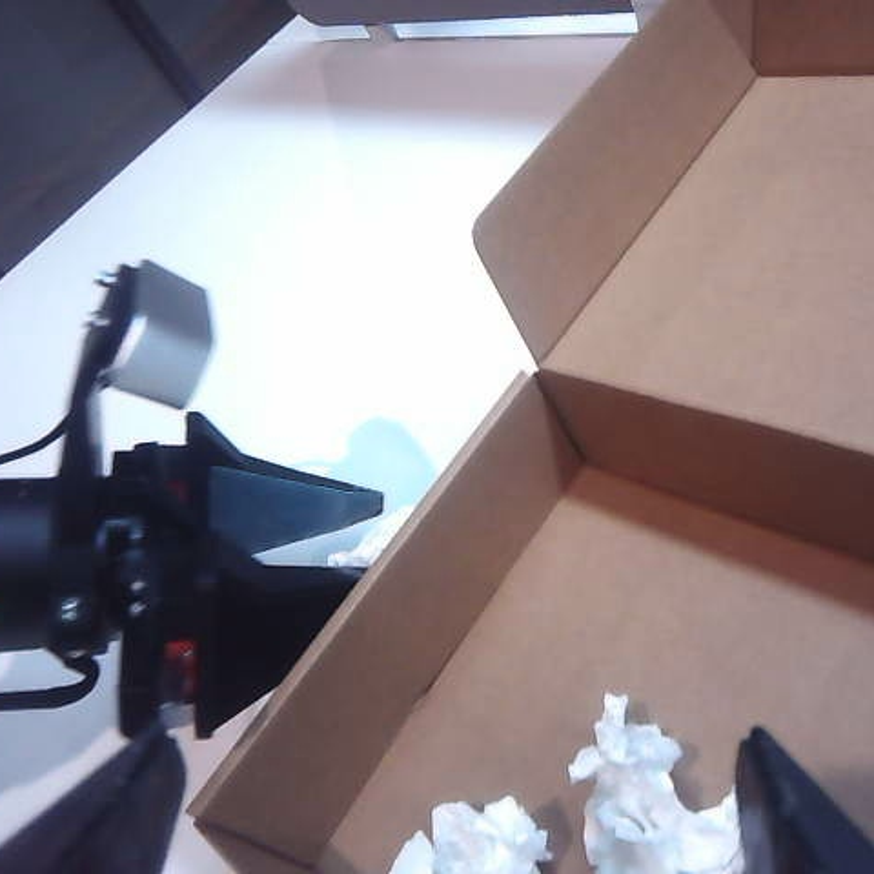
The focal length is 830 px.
Distance between end-effector fingertips and the box at pixel [789, 492]?
Straight-line range from the fingertips to the box at pixel [789, 492]: 20.1 centimeters.

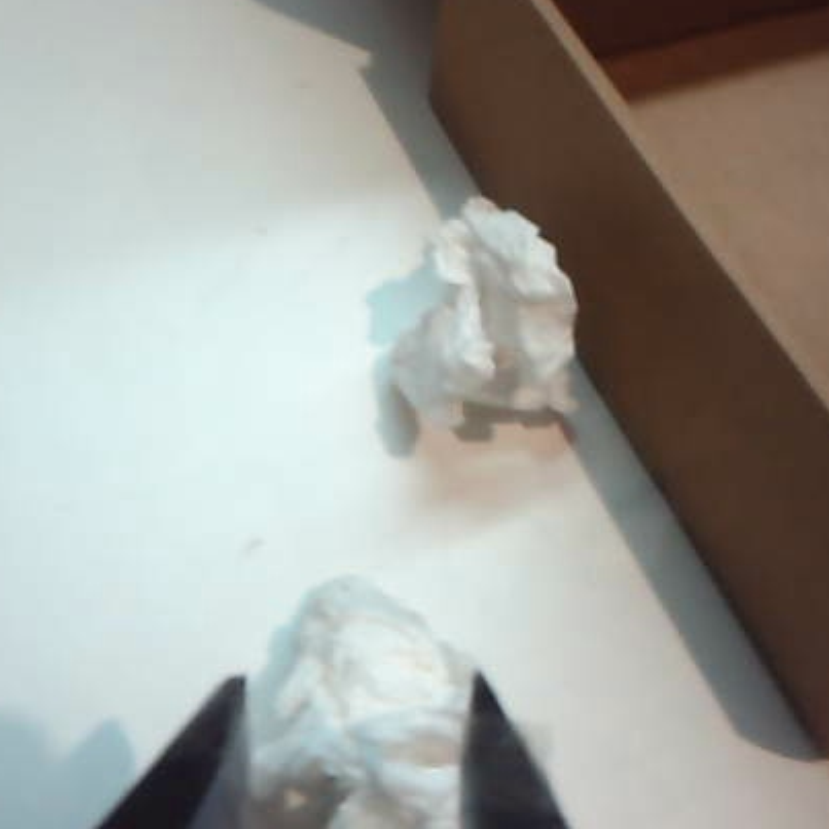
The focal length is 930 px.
Distance between end-effector fingertips and the box at pixel [776, 77]?
Straight-line range from the fingertips to the box at pixel [776, 77]: 24.4 centimeters.

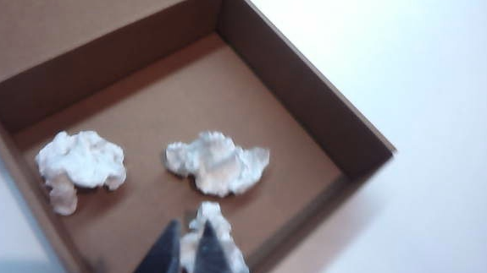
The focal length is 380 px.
Distance between end-effector fingertips and the box at pixel [98, 19]?
Straight-line range from the fingertips to the box at pixel [98, 19]: 21.4 centimeters.

